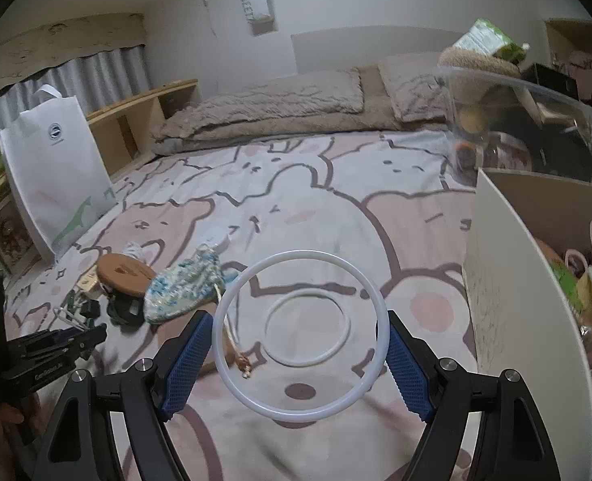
### Hey, which is nearer the camera, pixel 442,325 or the pillows near 278,98?
Pixel 442,325 is the nearer one.

### Distance from camera: which is greater, pixel 242,150 or pixel 260,170?
Pixel 242,150 is more distant.

### Pixel 439,390 is how far from the camera?
Roughly 5.9 cm.

### What's the depth of pixel 86,300 in this frame?
29.7 cm or so.

### Pixel 242,150 to the pillows near 278,98, how far?
I'd say 25.8 cm.

### I'm trying to figure out if pixel 362,264 or pixel 154,226 is closer to the camera. Which?
It looks like pixel 362,264 is nearer.

